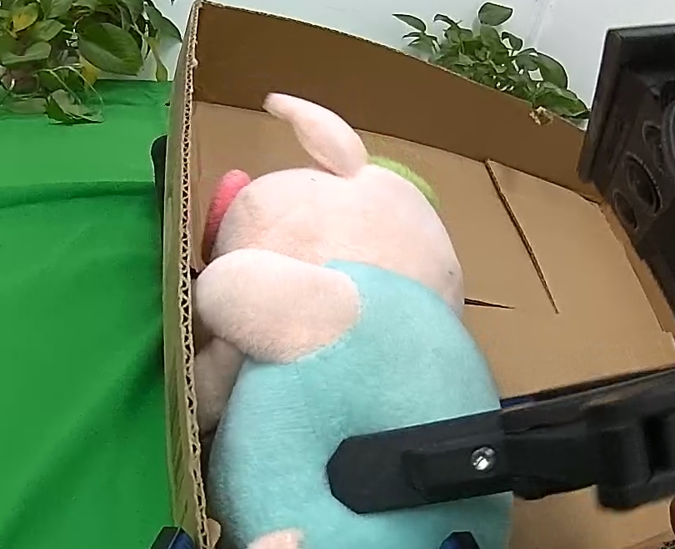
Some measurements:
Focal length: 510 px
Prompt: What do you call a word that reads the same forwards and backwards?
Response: A palindrome

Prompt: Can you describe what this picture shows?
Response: A pink plush toy with a light blue body lies in an open cardboard box beside a green cloth, with black mechanical parts reaching in from the right and leafy plants behind.

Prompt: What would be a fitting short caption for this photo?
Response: Plush toy in a cardboard box

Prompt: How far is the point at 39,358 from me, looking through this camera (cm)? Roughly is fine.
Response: 24 cm

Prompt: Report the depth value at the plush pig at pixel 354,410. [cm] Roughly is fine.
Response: 12 cm

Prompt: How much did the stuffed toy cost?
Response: The photo doesn't show the toy's price, so I can't tell.

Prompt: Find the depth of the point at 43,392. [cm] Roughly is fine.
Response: 22 cm

